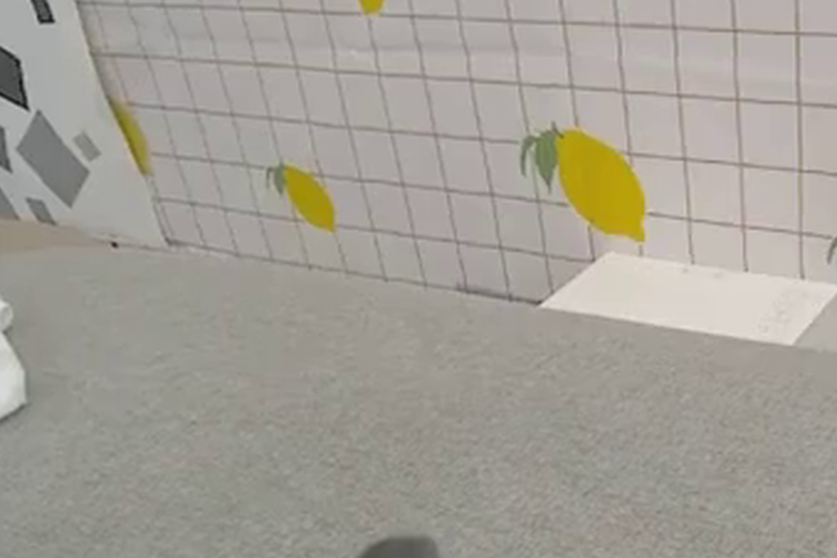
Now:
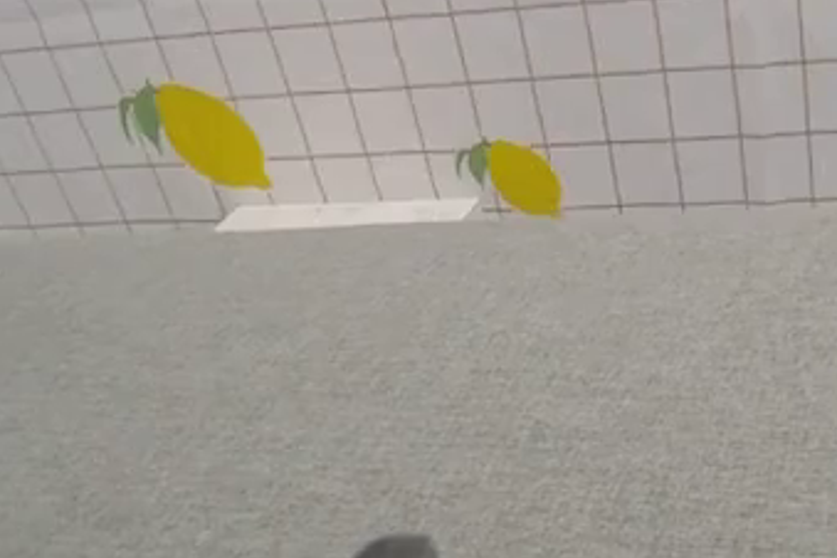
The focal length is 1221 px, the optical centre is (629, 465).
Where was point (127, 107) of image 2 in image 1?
[529, 145]
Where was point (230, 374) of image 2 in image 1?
[753, 514]
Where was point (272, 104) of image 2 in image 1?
[665, 165]
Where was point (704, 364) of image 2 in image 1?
out of view
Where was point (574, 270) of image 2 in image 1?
out of view
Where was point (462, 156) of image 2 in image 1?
out of view
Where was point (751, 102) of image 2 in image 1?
out of view
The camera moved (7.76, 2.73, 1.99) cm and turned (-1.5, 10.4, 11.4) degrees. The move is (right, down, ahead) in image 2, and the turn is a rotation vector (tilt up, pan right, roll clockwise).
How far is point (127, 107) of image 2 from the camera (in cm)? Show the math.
In image 1: (529, 145)
Lens distortion: small
With the camera's turn undone = (529, 145) rotated by (1.5, -10.4, -11.4) degrees = (231, 148)
Disparity in x = 231 - 127 = 104 px
Pixels from centre = 231 - 629 = -398 px
Depth = (focal length * move right - pixels from centre * move ahead) / disparity = (1221 * 7.76 - (-398) * 1.99) / 104 = (9474.96 - (-792.02)) / 104 = 10266.98 / 104 = 98.7 cm
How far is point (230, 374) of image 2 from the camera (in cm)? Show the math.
In image 1: (753, 514)
Lens distortion: small
With the camera's turn undone = (753, 514) rotated by (1.5, -10.4, -11.4) degrees = (536, 479)
Disparity in x = 536 - 230 = 306 px
Pixels from centre = 536 - 629 = -93 px
Depth = (focal length * move right - pixels from centre * move ahead) / disparity = (1221 * 7.76 - (-93) * 1.99) / 306 = (9474.96 - (-185.07)) / 306 = 9660.03 / 306 = 31.6 cm
